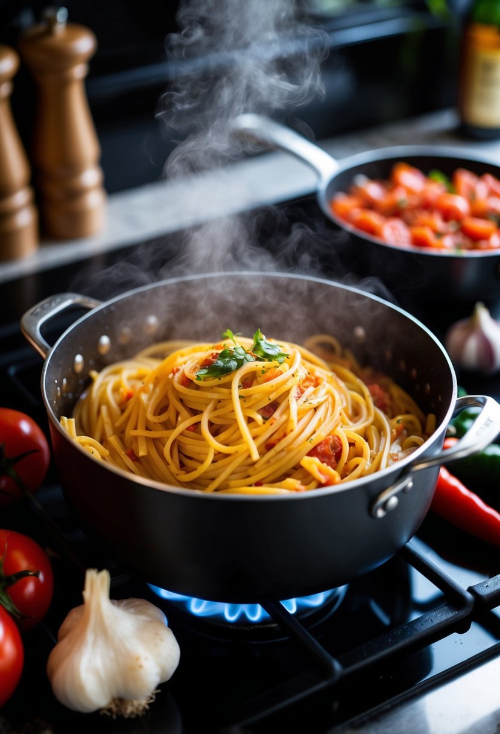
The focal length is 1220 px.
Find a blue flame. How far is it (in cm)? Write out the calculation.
Pixel: (245, 608)
Endpoints: (158, 595), (339, 602)
Size in pixels = sqrt((339 - 158)**2 + (602 - 595)**2) = 181 px
Actual size ~ 10.8 cm
Distance = focal length * actual size / size in pixels = 1220 * 10.8 / 181 = 72.8 cm
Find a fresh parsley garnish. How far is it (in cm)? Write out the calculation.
Pixel: (241, 356)
Endpoints: (196, 372), (277, 344)
Size in pixels = sqrt((277 - 196)**2 + (372 - 344)**2) = 86 px
Actual size ~ 5.3 cm
Distance = focal length * actual size / size in pixels = 1220 * 5.3 / 86 = 75.2 cm
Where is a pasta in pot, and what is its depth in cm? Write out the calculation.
Pixel: (245, 414)
Endpoints: (64, 418), (433, 421)
Size in pixels = sqrt((433 - 64)**2 + (421 - 418)**2) = 369 px
Actual size ~ 23.1 cm
Distance = focal length * actual size / size in pixels = 1220 * 23.1 / 369 = 76.4 cm
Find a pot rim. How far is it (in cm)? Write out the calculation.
Pixel: (258, 496)
Endpoints: (41, 384), (452, 408)
Size in pixels = sqrt((452 - 41)**2 + (408 - 384)**2) = 412 px
Actual size ~ 21.8 cm
Distance = focal length * actual size / size in pixels = 1220 * 21.8 / 412 = 64.6 cm
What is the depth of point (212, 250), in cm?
104.2
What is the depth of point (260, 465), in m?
0.727
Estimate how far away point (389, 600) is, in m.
0.741
